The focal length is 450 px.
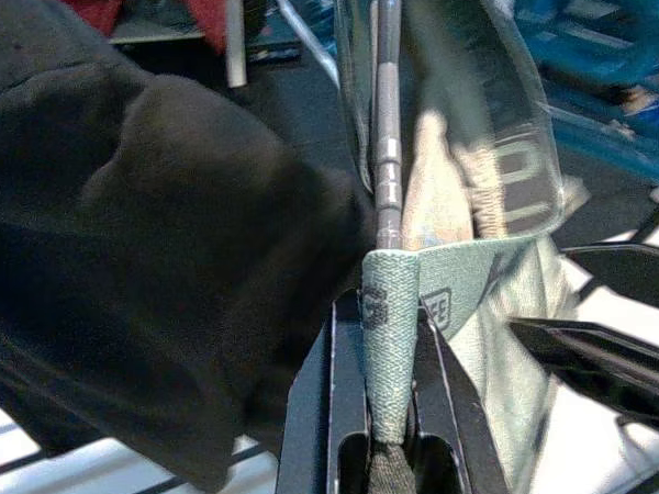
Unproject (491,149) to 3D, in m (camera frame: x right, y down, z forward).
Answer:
(0.061, -0.037, 0.165)

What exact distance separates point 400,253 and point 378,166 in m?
0.019

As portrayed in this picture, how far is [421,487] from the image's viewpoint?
69 mm

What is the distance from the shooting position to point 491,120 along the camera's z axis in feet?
0.543

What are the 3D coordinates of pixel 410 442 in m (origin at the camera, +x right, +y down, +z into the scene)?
(0.012, 0.030, 0.069)

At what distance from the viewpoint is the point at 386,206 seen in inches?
3.03

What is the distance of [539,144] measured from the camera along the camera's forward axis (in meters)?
0.157

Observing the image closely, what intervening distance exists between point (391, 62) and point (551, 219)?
92mm

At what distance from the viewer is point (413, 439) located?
2.70 inches

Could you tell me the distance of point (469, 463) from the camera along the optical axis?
0.064 meters

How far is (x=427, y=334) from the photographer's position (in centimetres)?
8.4

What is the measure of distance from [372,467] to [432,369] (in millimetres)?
19

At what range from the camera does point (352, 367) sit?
7.5cm

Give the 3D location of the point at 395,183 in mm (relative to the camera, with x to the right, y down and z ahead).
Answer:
(12, -11, 79)

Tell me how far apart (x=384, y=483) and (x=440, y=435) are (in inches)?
0.48

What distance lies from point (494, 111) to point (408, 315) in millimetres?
121

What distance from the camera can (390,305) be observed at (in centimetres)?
7.1
